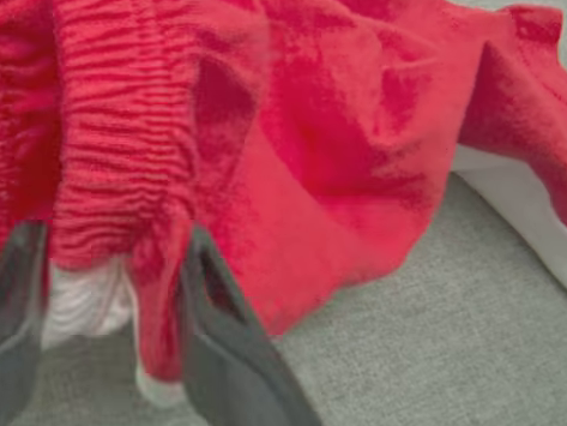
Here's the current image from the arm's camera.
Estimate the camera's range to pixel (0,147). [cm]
Depth: 9.4 centimeters.
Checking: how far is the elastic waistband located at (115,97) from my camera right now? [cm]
9.0 centimeters.
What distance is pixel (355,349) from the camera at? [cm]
Approximately 18.2 centimeters.
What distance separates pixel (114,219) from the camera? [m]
0.093 meters.
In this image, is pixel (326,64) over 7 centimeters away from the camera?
yes
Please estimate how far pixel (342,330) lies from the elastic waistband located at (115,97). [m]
It comes to 0.114 meters.
